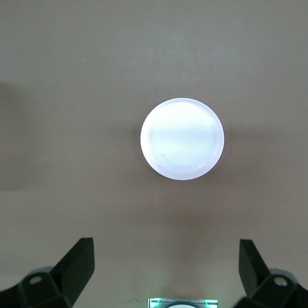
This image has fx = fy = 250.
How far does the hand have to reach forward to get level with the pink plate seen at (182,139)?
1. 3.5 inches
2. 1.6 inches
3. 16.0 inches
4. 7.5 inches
3. 16.0 inches
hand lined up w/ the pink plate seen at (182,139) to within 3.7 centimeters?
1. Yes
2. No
2. No
